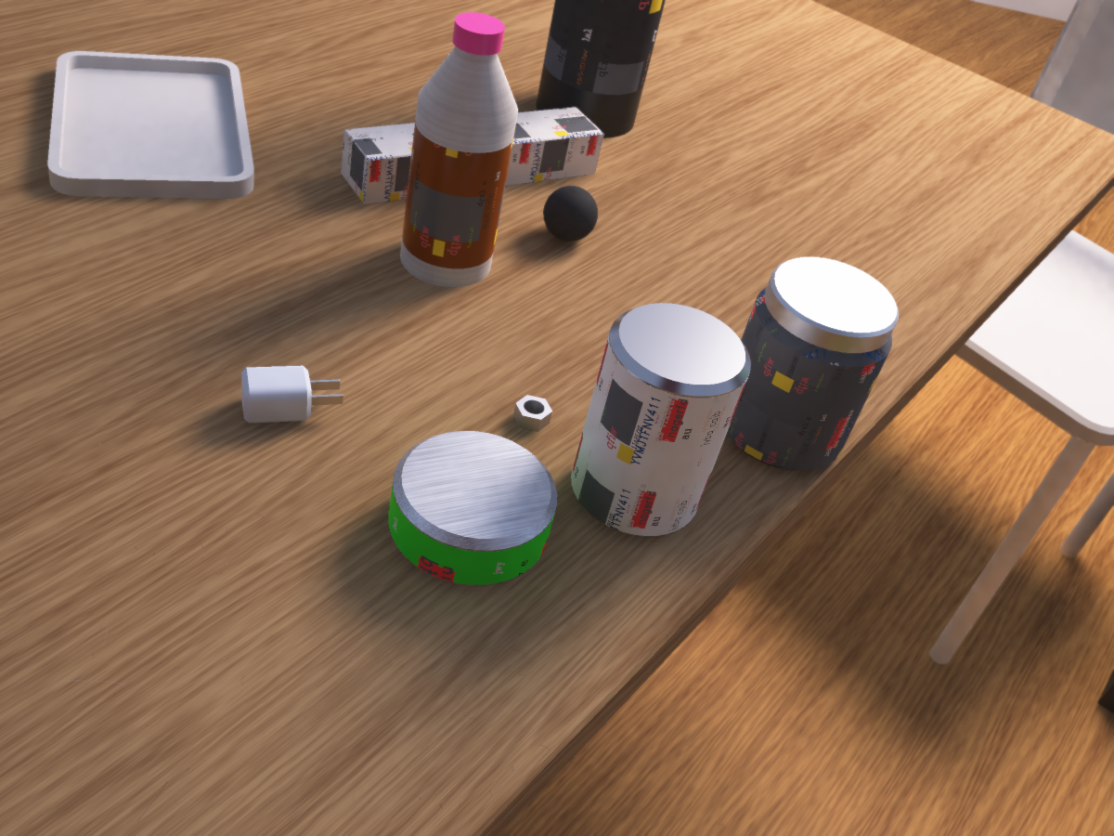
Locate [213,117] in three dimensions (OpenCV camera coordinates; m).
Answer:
(-0.262, -0.229, 0.862)

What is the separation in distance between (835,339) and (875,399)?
0.15m

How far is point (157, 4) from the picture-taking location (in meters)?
0.99

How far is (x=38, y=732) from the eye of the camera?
47.1cm

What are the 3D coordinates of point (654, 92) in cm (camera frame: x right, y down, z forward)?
(9.0, -30.2, 104.9)

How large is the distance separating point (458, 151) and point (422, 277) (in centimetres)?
9.9

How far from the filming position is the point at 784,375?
2.092 ft

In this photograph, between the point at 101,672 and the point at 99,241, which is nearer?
the point at 101,672

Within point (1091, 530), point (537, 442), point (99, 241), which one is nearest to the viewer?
point (537, 442)

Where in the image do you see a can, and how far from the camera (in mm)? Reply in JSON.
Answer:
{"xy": [657, 418], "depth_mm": 559}

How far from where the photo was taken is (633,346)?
562 mm

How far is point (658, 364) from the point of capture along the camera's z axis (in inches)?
21.85

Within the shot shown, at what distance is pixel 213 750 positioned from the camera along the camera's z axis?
0.48 meters

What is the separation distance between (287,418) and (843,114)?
694 millimetres

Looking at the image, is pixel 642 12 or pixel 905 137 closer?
pixel 642 12

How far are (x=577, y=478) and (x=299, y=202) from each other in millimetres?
325

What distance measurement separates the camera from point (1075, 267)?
62.46 inches

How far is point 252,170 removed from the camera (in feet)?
2.62
